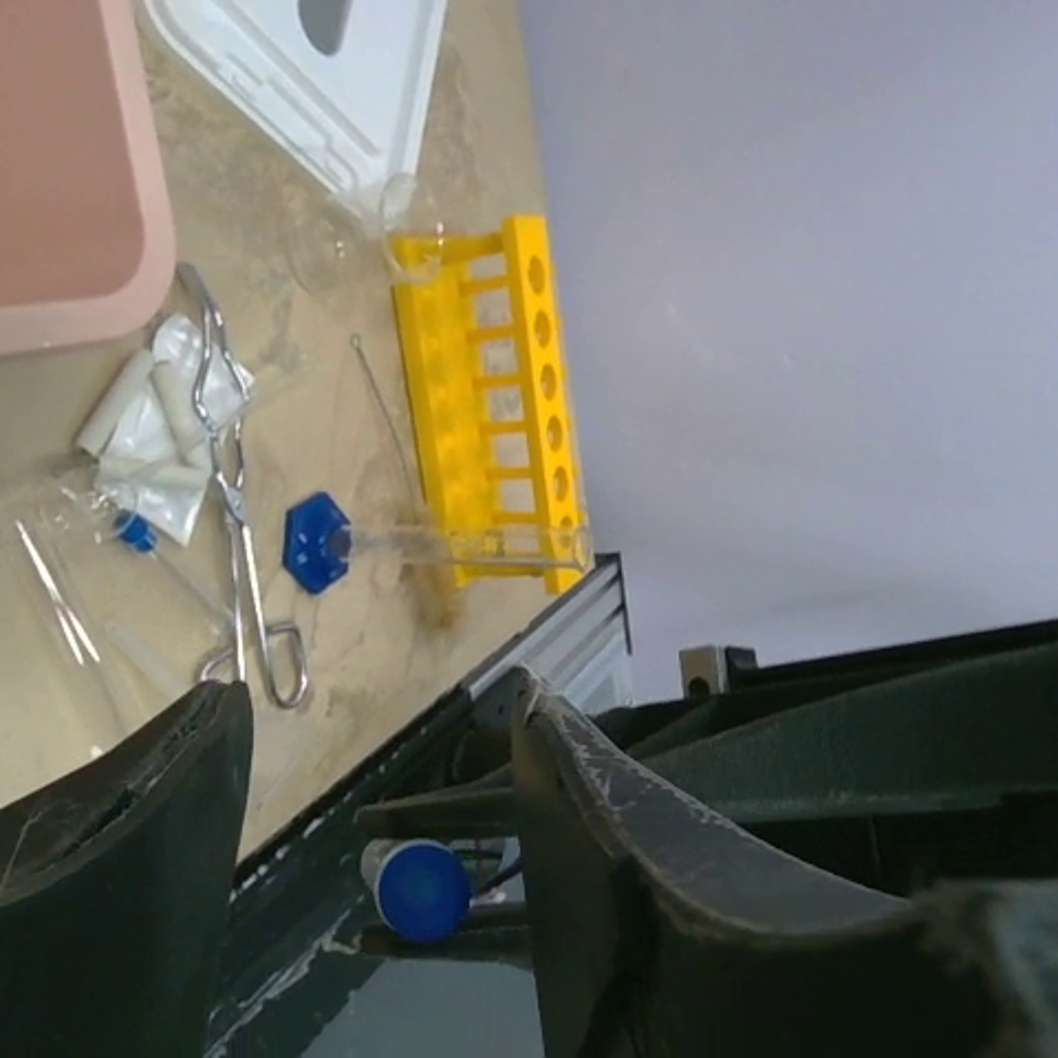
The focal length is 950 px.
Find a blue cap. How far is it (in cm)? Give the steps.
Location: (424, 889)
Opposite edges: (423, 840), (423, 942)
Size in pixels = 942 - 840 = 102 px
Real size ≈ 1.5 cm
Depth = focal length * real size / size in pixels = 950 * 1.5 / 102 = 14.0 cm
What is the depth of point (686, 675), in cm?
21.4
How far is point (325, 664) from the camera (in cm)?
54.6
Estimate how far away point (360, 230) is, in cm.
57.0
